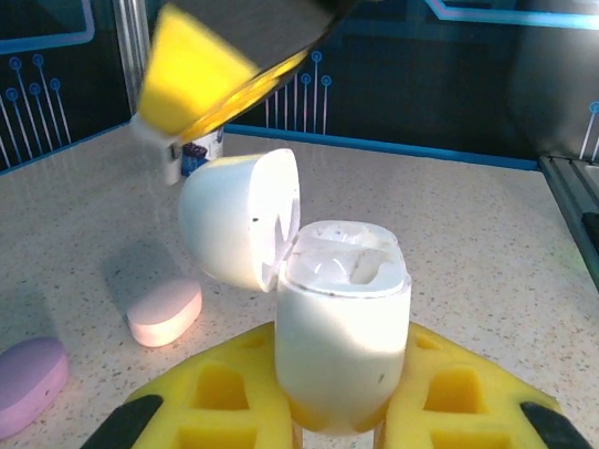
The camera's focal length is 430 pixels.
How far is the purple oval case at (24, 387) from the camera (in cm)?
26.0
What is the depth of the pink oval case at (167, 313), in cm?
33.1
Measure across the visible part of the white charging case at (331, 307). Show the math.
Actual size ≈ 4.1 cm
Opposite edges: (235, 157), (388, 395)
Apparent size = √((388 - 235)² + (395 - 157)²) = 283 px
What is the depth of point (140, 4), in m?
0.76
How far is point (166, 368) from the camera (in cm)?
28.8
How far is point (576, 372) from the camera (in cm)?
29.8
